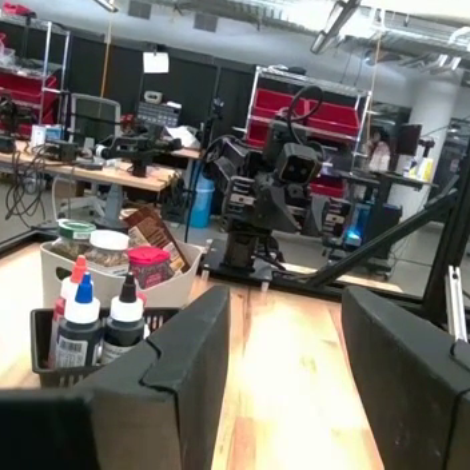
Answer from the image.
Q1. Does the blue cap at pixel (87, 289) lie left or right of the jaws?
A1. Should be left.

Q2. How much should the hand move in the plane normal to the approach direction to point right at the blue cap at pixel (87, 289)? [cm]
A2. The gripper should go 14.8 centimetres left and 11.3 centimetres down.

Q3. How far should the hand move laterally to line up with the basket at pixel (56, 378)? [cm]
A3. Estimate: 16.7 centimetres left.

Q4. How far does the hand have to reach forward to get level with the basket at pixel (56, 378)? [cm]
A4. Approx. 19.1 centimetres.

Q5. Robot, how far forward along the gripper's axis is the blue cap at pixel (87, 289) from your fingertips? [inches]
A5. 9.1 inches.

